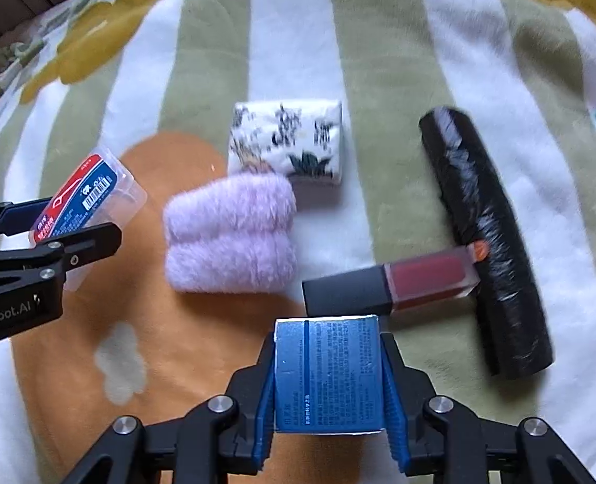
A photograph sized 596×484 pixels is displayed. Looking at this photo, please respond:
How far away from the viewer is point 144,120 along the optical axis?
0.216 m

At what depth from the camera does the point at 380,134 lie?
7.17 inches

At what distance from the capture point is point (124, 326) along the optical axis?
0.171 meters

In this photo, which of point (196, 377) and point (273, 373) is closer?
point (273, 373)

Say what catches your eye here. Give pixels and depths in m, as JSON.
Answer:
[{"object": "black wrapped roll", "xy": [482, 239], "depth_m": 0.134}, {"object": "striped green-and-white blanket", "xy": [380, 35], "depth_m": 0.197}, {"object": "folded lilac towel", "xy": [230, 239], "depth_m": 0.136}, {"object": "dark red lip gloss tube", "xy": [393, 284], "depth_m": 0.141}, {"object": "black-and-white patterned tissue pack", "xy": [288, 142], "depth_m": 0.167}, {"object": "small blue box", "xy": [330, 373], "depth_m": 0.091}]

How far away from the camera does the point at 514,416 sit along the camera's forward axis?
11.4 centimetres

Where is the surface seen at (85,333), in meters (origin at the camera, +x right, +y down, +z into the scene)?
(-0.142, 0.057, 0.172)

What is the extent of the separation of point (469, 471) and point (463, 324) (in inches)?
4.13

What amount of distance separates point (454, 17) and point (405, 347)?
241 mm

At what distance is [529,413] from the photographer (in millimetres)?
112

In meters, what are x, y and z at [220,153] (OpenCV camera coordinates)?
(-0.050, -0.056, 0.196)

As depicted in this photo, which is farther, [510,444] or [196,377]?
[196,377]

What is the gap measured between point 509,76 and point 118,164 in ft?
0.894

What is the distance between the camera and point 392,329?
0.145 meters

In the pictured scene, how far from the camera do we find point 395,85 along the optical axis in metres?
0.189

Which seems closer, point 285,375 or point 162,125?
point 285,375

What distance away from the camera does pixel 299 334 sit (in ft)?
0.321

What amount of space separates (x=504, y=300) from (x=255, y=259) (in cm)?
11.2
